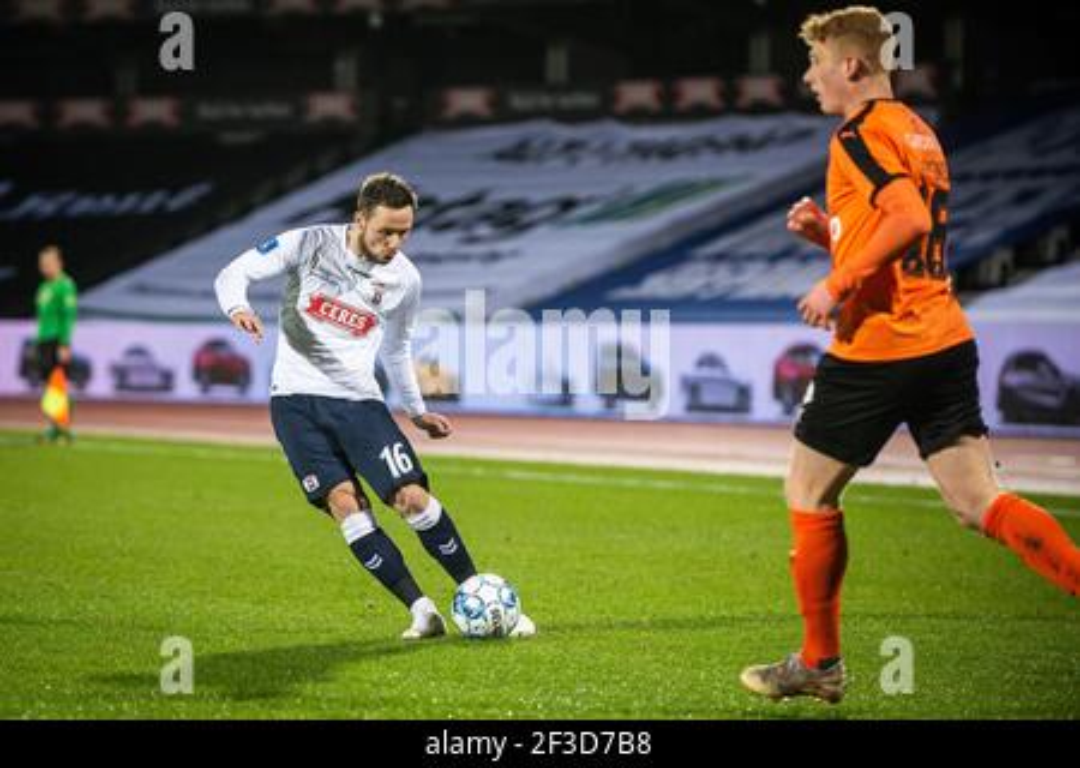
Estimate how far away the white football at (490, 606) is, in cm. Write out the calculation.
Edges: (451, 606), (521, 606)
True size ≈ 31.4 cm
Size in pixels = 521 − 451 = 70 px
Focal length ≈ 3690 px
Distance = focal length × true size ÷ size in pixels = 3690 × 31.4 ÷ 70 = 1655.2 cm
